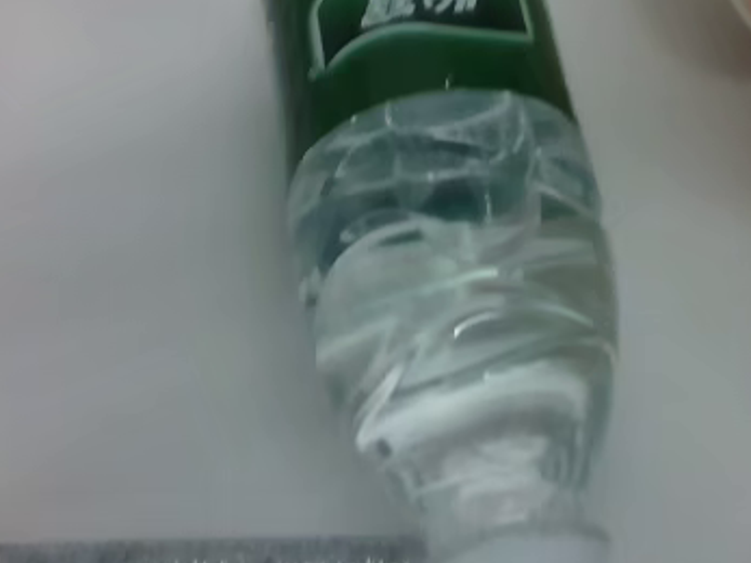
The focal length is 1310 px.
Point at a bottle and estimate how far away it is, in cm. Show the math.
Position in the image: (442, 206)
Edge pixels: (302, 278), (597, 219)
Size in pixels = √((597 − 302)² + (278 − 219)²) = 301 px
Real size ≈ 5.4 cm
Distance = focal length × real size / size in pixels = 1310 × 5.4 / 301 = 23.5 cm
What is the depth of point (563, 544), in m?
0.210
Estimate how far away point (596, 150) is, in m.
0.308
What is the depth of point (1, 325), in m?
0.267
